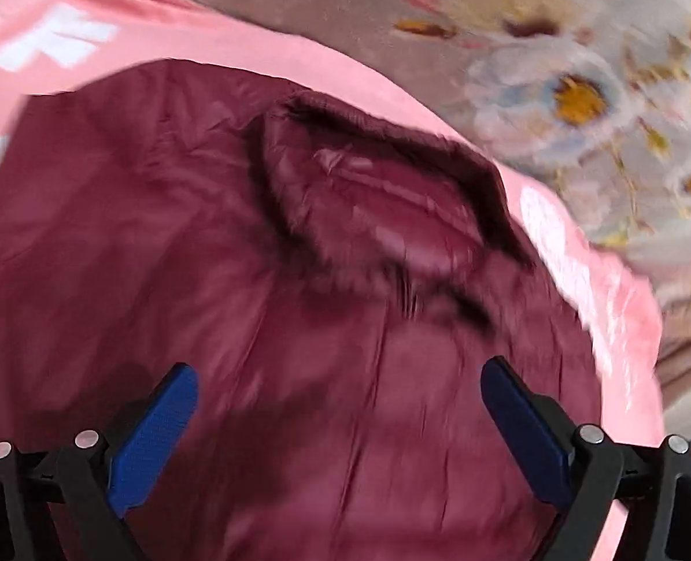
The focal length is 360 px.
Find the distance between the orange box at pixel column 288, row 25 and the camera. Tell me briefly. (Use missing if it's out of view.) missing
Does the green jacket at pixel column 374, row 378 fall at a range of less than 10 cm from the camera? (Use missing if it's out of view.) missing
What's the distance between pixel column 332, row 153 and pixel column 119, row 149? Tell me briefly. The distance is about 13.6 cm.
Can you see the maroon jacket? Yes
